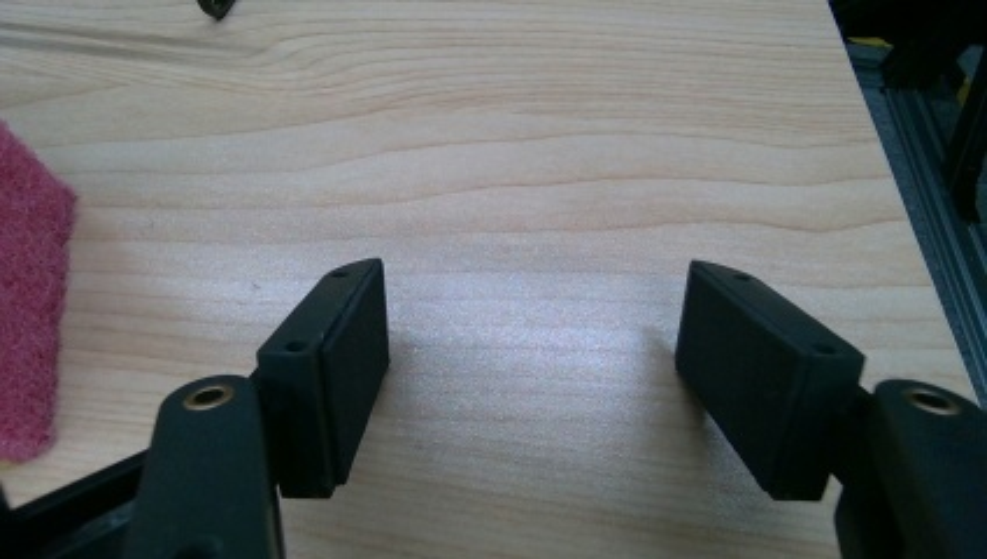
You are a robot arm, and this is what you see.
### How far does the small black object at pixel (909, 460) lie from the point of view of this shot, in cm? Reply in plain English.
Around 6.1cm.

